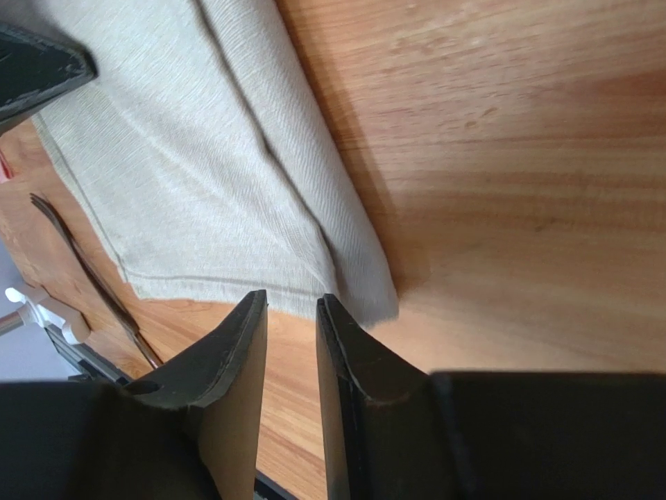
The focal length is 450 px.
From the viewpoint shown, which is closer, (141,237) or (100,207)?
(141,237)

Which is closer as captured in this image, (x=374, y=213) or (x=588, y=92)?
(x=588, y=92)

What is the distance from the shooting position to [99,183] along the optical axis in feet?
0.943

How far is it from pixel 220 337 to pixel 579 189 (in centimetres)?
8.7

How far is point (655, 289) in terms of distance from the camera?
104 mm

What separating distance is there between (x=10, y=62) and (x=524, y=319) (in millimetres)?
245

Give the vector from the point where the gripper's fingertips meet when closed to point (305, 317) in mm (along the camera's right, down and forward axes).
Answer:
(2, 12, 43)

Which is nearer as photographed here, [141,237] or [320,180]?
[320,180]

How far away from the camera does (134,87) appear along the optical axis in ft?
0.655

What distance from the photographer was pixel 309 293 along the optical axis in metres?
0.183

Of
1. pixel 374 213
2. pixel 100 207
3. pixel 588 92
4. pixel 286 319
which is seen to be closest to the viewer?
pixel 588 92

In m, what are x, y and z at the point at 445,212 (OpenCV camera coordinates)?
(0.031, -0.010, 0.129)

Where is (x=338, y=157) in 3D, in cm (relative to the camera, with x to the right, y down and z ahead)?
(0.2, -3.0, 14.4)

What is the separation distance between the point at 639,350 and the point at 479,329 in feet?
0.131

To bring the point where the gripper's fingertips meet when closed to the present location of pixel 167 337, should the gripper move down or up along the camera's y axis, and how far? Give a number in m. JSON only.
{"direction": "down", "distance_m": 0.053}

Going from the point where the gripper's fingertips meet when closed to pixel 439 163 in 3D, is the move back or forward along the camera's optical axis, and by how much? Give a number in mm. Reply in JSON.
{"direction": "back", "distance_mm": 26}

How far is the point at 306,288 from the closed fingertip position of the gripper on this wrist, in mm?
34

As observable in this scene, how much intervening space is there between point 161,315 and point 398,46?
28.1 cm

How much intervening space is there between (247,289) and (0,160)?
388mm

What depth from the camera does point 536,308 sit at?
0.125m

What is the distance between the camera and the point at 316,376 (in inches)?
8.67

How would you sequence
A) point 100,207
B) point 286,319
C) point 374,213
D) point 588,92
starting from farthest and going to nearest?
point 100,207, point 286,319, point 374,213, point 588,92

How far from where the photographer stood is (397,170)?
13.2 centimetres

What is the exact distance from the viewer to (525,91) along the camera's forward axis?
101 millimetres

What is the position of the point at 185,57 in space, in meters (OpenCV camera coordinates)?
(-0.057, -0.074, 0.167)

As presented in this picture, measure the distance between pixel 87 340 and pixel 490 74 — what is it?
63.4 centimetres

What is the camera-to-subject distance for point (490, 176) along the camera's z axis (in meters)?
0.116
